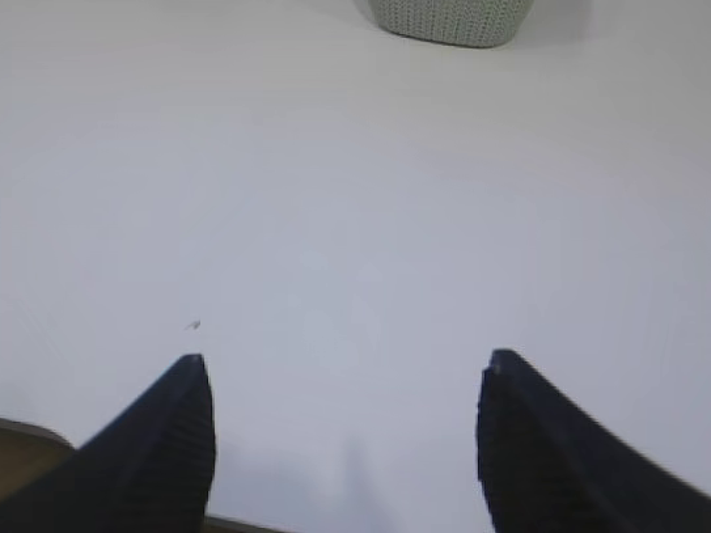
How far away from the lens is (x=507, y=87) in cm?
50.0

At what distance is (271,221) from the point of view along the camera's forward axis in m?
0.414

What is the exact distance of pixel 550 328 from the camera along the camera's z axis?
0.376m

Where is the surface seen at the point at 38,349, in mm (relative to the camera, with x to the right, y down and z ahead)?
(-175, 45, 358)

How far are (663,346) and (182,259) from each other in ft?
0.938

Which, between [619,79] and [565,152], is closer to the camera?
[565,152]

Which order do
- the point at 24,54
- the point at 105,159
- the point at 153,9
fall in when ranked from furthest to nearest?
the point at 153,9 → the point at 24,54 → the point at 105,159

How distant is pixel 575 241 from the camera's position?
1.355ft

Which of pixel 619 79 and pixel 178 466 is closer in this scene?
pixel 178 466

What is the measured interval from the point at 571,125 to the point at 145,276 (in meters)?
0.320

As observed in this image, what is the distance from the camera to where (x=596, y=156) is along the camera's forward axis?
1.502ft

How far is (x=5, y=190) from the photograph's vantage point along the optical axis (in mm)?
422

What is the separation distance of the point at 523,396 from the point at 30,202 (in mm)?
401

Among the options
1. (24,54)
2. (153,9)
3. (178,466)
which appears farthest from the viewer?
(153,9)

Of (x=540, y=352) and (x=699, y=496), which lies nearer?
(x=699, y=496)

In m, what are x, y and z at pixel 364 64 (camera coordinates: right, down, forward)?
(0.007, -0.163, 0.511)

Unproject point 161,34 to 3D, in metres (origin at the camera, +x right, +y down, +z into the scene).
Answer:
(-0.160, -0.192, 0.525)

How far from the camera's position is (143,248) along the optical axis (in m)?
0.399

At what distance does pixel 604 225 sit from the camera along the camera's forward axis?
1.382 ft

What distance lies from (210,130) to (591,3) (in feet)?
1.186

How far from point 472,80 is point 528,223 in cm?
14.6

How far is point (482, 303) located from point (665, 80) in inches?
10.71

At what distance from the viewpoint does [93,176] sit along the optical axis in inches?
16.97
